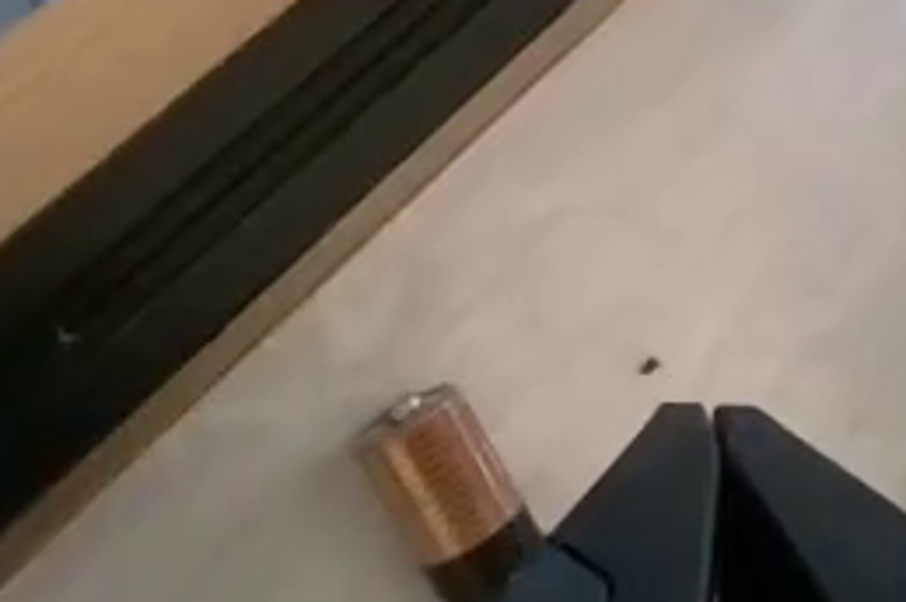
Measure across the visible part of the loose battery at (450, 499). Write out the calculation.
Real size ≈ 1.3 cm
Opposite edges: (401, 528), (504, 469)
Apparent size = √((504 - 401)² + (528 - 469)²) = 119 px
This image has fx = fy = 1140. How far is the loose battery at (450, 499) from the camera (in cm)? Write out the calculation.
Depth = focal length × real size / apparent size = 1140 × 1.3 / 119 = 12.5 cm
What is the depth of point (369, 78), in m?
0.124
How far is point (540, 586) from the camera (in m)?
0.069
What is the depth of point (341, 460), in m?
0.131
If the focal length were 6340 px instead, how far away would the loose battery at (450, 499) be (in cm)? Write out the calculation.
Depth = focal length × real size / apparent size = 6340 × 1.3 / 119 = 69.3 cm
